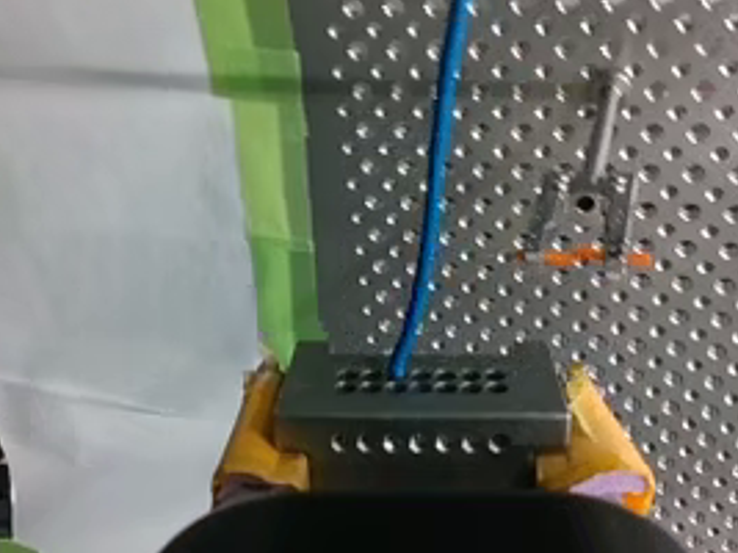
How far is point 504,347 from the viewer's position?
46.7 centimetres

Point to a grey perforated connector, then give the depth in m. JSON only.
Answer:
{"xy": [424, 385], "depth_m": 0.124}

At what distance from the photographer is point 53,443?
66.7 cm

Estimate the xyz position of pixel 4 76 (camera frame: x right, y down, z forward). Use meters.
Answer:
(-0.206, -0.113, 0.484)

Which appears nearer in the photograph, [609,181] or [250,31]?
[609,181]

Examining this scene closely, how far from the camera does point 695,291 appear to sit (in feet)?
1.36

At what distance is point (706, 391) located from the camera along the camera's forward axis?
1.449 ft

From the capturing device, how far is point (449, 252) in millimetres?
446

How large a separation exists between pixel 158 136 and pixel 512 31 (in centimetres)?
20.6

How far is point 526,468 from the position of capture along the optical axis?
118mm

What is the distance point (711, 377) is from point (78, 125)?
37.9 cm

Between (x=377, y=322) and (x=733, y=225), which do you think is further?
(x=377, y=322)

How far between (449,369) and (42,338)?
533mm

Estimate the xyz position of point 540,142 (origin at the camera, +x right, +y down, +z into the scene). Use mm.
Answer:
(83, -65, 401)

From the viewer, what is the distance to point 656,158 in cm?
38.8

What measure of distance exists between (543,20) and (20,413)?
1.673 feet

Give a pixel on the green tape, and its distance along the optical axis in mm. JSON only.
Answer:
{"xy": [263, 142], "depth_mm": 448}

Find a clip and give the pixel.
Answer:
[587,211]

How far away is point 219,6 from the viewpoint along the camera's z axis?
41.8 cm

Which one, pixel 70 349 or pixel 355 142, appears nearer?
pixel 355 142
